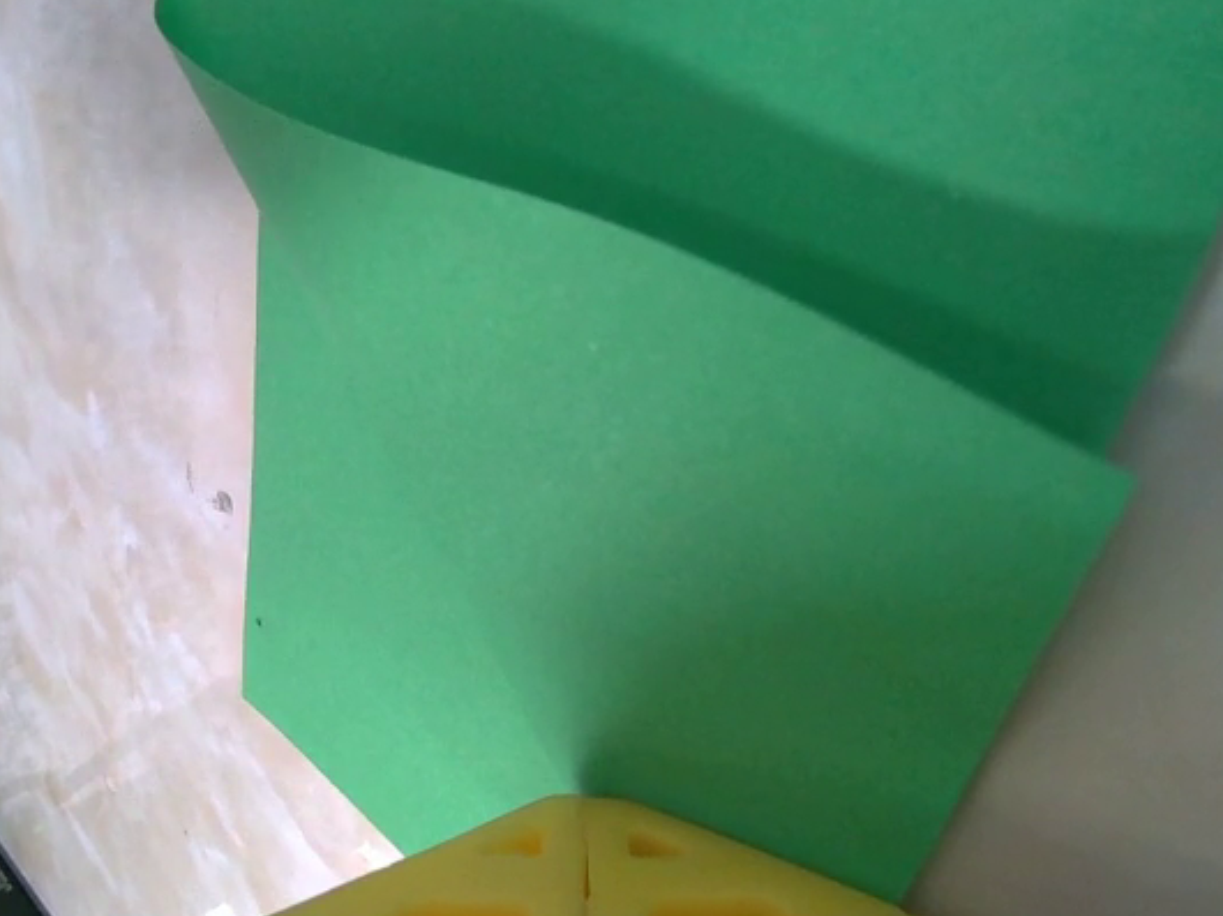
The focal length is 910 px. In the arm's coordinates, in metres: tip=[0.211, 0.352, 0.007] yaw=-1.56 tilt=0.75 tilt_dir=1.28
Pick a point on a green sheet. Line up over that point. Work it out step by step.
Green sheet: pixel (718, 282)
Spot straight below the gripper: (595, 841)
Offset right in the image ≈ 0.016 m
Offset up in the image ≈ 0.056 m
Image right, in the arm's axes = (cos(yaw), sin(yaw)) = (cos(-1.56), sin(-1.56)) = (0.011, -1.000)
Image up, in the arm's axes = (-sin(yaw), cos(yaw)) = (1.000, 0.011)
Move = offset right · image right + offset up · image up = 0.016 · (0.011, -1.000) + 0.056 · (1.000, 0.011) = (0.056, -0.015) m
New position = tip + move = (0.211, 0.352) + (0.056, -0.015) = (0.267, 0.337) m
Distance to move = √(0.056² + (-0.015)²) = 0.058 m
Lined up to begin with (within 0.02 m)? 0.058 ≥ 0.02, so no
